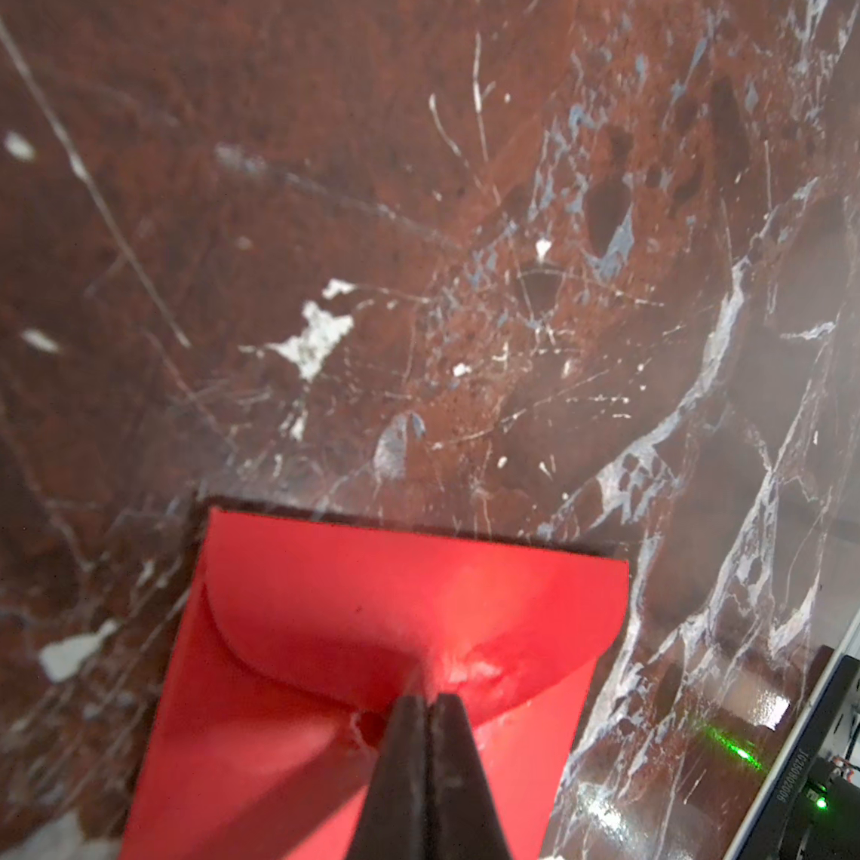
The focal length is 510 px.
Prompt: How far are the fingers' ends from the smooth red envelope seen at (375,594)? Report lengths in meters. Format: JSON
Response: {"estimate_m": 0.027}

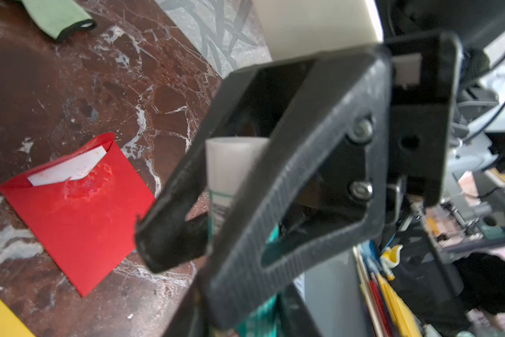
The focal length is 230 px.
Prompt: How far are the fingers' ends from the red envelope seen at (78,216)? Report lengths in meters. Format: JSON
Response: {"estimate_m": 0.196}

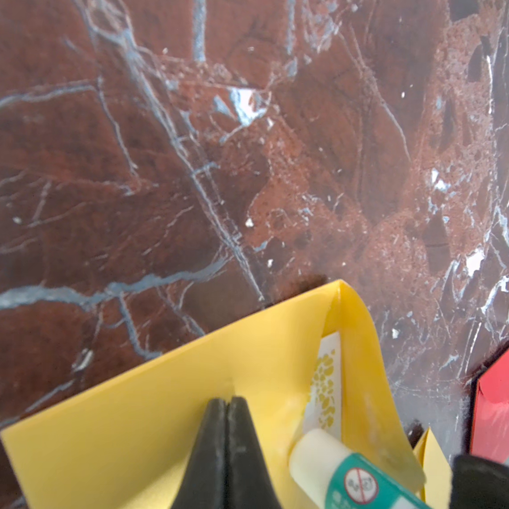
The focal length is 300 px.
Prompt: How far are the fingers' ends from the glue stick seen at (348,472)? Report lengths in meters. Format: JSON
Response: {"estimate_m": 0.046}

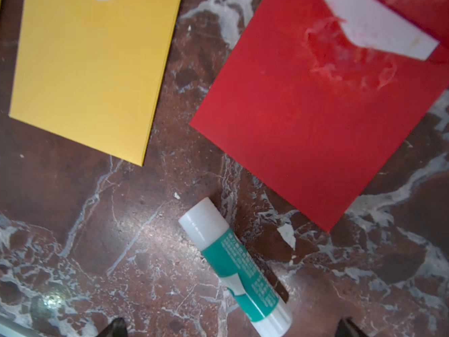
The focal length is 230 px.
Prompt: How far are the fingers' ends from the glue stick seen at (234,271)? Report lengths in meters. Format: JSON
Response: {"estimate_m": 0.039}

